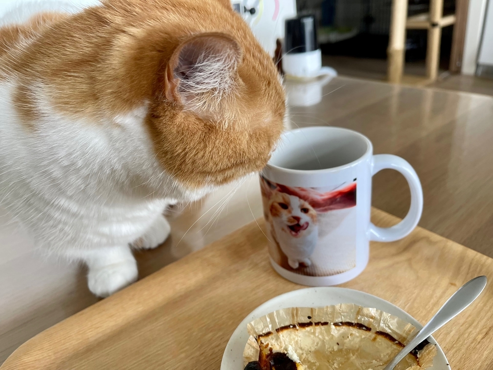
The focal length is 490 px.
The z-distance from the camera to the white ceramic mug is 13 inches.
